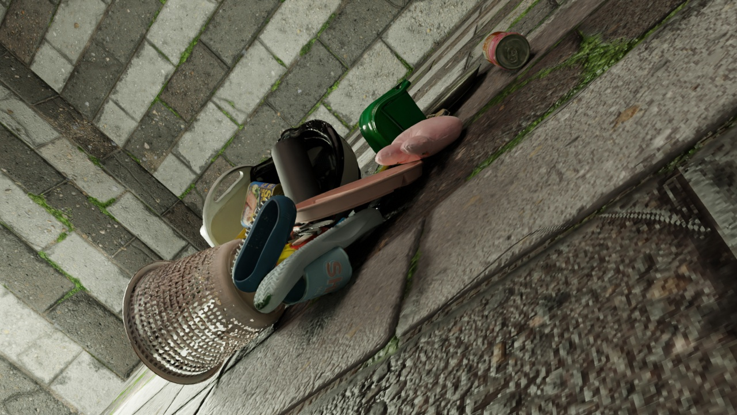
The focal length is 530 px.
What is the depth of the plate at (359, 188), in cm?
82.8
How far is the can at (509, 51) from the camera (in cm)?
88.7
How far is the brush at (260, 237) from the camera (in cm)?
72.5
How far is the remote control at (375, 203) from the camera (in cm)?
85.6
